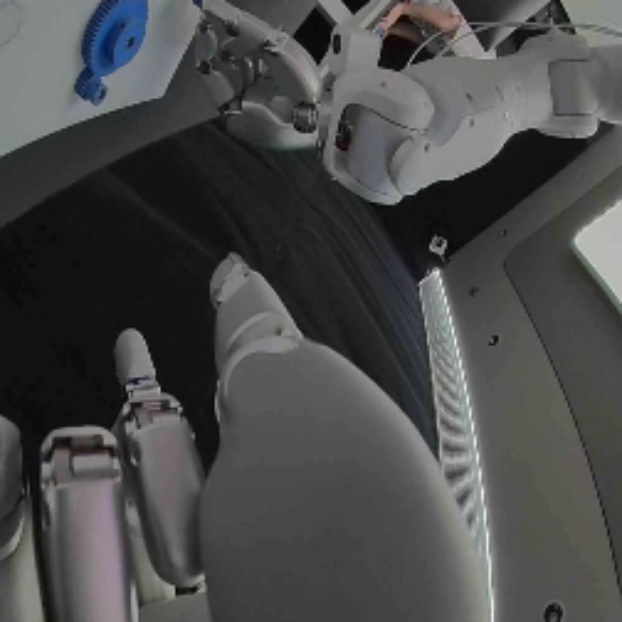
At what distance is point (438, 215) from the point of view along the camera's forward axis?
10.378ft

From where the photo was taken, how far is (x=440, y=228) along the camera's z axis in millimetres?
3206

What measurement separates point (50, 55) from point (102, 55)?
0.040 m

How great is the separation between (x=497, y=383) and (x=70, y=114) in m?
2.103

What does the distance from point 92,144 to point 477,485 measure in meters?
1.730

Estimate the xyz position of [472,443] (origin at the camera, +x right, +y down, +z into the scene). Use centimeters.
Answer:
(88.6, 51.4, 165.4)

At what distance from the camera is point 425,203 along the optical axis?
3120 mm

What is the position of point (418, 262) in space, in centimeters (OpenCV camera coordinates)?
(108.2, -40.5, 336.5)

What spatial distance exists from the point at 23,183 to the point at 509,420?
1.962 m

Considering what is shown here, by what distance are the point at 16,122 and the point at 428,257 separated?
3.464 meters

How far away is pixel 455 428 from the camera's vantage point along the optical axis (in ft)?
5.852

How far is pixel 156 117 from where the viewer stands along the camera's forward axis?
1.297 feet

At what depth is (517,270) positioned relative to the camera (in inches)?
93.60

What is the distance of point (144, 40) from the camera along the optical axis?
9.66 inches

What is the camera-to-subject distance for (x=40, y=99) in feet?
0.558

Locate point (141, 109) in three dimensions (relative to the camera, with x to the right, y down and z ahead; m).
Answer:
(-0.184, -0.201, 0.342)

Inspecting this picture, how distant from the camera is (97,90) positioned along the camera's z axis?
203mm
